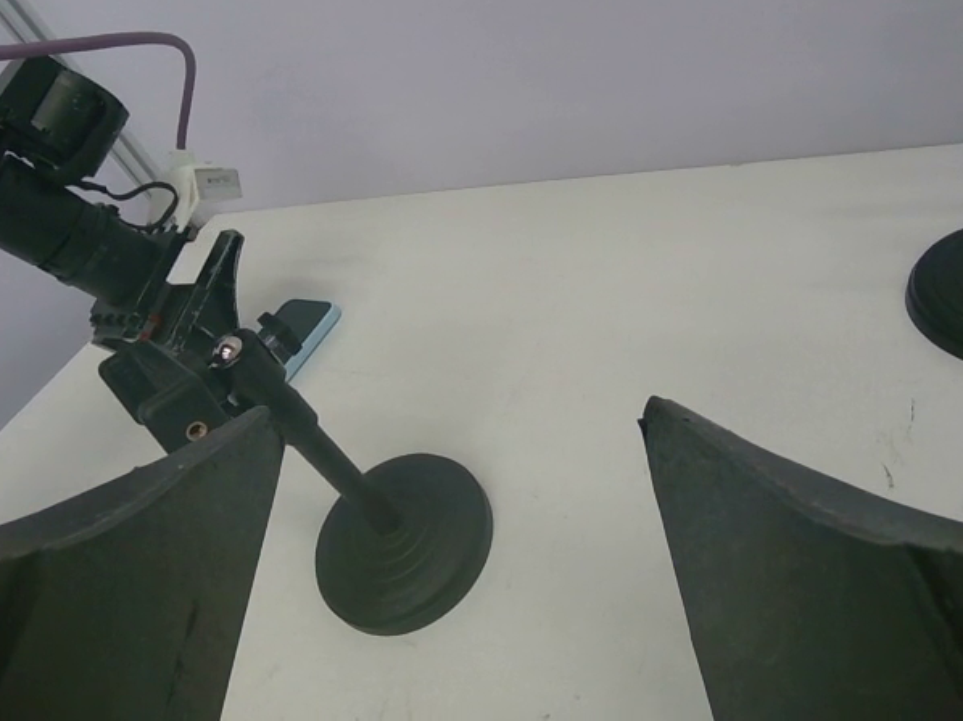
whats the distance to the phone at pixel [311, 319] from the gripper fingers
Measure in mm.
about 449 mm
